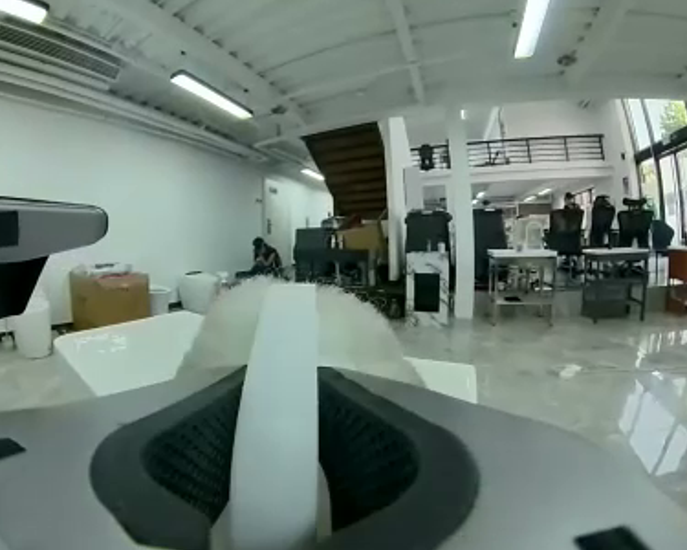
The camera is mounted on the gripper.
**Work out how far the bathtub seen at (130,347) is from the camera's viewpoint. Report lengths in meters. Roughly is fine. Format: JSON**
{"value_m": 0.9}

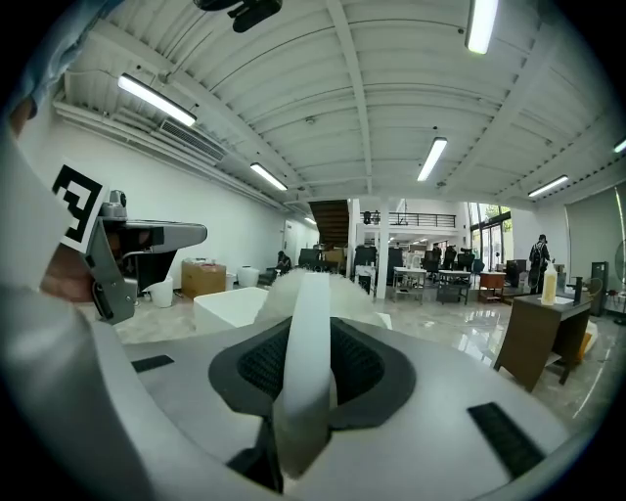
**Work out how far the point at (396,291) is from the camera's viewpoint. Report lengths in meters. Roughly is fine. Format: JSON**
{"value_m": 3.1}

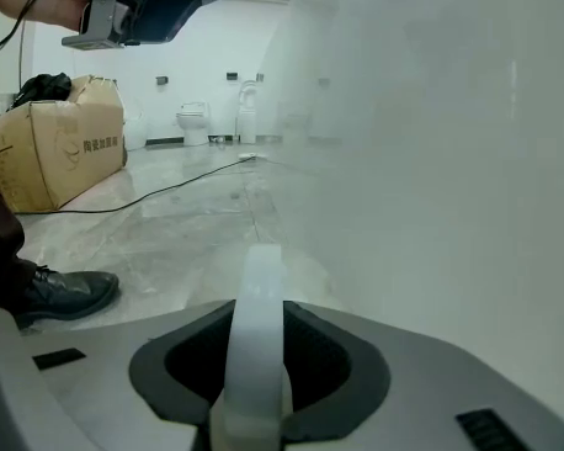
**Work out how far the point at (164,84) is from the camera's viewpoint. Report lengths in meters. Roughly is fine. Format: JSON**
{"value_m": 2.2}

